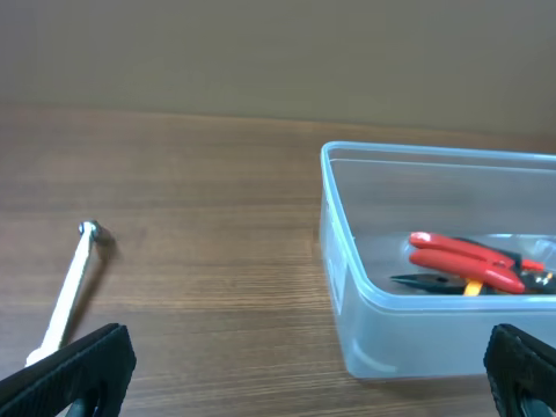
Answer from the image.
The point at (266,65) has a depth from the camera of 561 mm.
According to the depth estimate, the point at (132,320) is 288 mm from the camera.
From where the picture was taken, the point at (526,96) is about 598 mm away.
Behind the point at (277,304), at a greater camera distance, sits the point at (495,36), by 233 mm.
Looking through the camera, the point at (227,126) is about 569 mm away.
